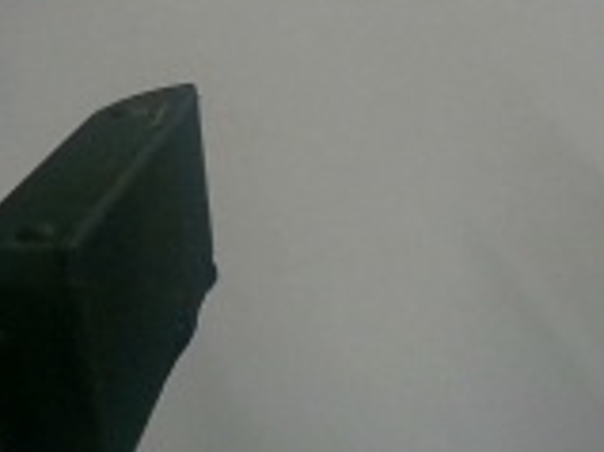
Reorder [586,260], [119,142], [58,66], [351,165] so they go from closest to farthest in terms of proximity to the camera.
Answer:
[119,142], [586,260], [351,165], [58,66]

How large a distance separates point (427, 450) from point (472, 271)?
0.04 m

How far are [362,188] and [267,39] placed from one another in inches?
2.34

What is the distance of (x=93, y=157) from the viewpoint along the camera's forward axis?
88 mm

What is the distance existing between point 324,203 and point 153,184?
0.12 meters

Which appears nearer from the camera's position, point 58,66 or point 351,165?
point 351,165

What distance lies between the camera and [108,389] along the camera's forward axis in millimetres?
80

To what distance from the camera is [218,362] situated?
0.20m

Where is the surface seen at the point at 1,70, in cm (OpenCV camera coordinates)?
(-9.0, -4.8, 26.5)

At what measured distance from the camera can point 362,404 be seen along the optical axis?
7.20 inches

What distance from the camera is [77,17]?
0.872 ft

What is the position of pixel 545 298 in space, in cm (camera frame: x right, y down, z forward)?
(5.4, 1.6, 17.9)

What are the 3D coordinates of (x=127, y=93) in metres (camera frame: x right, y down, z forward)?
(-0.049, -0.039, 0.245)

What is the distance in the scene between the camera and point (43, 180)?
3.34 inches

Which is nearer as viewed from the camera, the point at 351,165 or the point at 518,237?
the point at 518,237

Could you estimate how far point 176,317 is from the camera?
0.10 meters

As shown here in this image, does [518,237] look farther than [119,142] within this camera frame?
Yes

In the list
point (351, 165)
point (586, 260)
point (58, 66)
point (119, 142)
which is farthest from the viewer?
point (58, 66)

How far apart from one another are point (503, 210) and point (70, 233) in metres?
0.13

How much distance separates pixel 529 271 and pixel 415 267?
0.03 metres

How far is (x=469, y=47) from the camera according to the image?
21.5 cm

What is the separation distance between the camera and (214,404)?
0.20 metres
